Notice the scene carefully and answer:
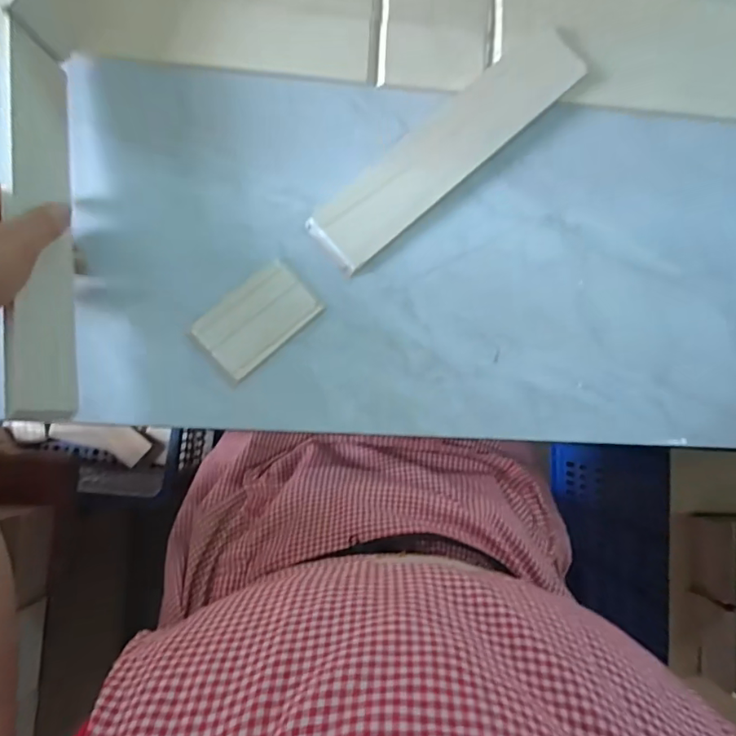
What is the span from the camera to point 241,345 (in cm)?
39.9

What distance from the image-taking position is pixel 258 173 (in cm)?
41.9

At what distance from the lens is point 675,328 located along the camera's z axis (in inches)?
16.81

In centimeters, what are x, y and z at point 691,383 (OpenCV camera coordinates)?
(27.9, 1.3, 42.6)

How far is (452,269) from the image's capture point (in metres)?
0.418

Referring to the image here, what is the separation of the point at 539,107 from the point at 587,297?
0.538 feet

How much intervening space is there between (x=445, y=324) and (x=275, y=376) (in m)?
0.144

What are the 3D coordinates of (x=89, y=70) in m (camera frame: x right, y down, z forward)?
(-0.220, -0.236, 0.407)

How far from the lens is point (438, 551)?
0.364 meters

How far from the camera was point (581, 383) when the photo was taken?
0.416 meters

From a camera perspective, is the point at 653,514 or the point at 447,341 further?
the point at 653,514

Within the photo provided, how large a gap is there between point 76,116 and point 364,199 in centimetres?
23.4

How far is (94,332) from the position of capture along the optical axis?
1.258 feet

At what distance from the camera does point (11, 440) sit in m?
1.020

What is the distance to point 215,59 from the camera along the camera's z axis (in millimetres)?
427

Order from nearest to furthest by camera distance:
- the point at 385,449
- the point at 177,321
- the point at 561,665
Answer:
the point at 561,665 → the point at 177,321 → the point at 385,449

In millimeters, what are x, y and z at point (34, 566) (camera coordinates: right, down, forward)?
(-360, 215, 562)

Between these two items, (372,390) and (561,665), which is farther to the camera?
(372,390)

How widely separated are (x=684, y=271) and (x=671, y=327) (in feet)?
0.168

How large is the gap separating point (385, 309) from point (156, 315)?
17.8 cm

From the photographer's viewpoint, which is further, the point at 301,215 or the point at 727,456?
the point at 727,456

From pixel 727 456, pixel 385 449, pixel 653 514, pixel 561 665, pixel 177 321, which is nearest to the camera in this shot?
pixel 561 665

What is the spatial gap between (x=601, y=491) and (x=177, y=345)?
0.789m
